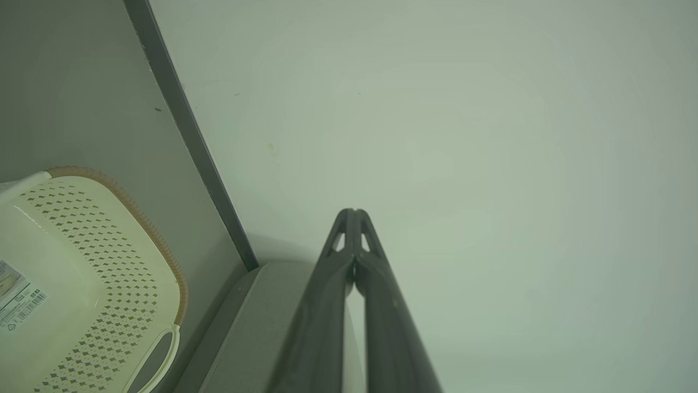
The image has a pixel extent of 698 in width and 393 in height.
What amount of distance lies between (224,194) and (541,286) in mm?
906

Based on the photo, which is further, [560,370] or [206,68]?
[560,370]

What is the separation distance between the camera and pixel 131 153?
0.491 meters

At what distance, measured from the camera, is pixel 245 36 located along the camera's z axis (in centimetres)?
48.1

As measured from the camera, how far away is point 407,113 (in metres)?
0.529

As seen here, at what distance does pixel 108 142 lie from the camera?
0.447 m

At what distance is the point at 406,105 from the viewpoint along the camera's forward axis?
521 millimetres

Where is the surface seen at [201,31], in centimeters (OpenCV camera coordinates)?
(-28.7, -34.0, 48.3)

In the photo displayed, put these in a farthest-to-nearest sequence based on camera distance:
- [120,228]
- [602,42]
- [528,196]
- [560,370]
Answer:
[560,370] > [528,196] > [602,42] > [120,228]

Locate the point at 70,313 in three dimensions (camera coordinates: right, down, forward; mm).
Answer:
(-437, 161, 378)

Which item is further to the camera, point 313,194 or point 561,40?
point 313,194

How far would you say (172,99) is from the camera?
1.830 ft

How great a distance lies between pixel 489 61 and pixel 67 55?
2.299 ft

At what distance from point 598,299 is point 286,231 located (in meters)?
0.913

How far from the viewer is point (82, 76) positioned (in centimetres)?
40.3

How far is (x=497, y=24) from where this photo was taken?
1.397 ft

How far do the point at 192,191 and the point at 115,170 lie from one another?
7.59 inches

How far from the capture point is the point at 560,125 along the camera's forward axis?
49.6 cm

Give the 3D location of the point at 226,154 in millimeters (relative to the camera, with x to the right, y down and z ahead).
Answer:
(-301, -132, 624)

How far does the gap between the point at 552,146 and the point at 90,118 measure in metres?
0.851

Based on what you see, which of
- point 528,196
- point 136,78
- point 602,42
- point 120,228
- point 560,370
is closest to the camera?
point 120,228

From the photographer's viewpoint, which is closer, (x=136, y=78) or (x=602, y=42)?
(x=602, y=42)

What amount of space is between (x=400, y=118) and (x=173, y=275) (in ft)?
1.637
